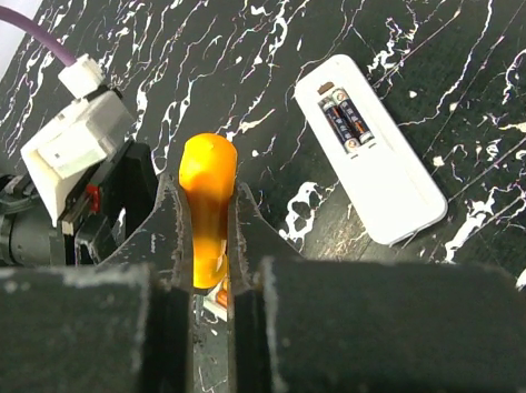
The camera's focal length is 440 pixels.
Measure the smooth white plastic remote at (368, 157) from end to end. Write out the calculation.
True size ~ 13.0 cm
Edge pixels: (311, 72), (417, 231)
Size in the image = sqrt((417 - 311)**2 + (231 - 72)**2) = 191 px
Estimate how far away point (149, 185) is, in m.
0.310
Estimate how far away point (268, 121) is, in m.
0.353
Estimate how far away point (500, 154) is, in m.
0.250
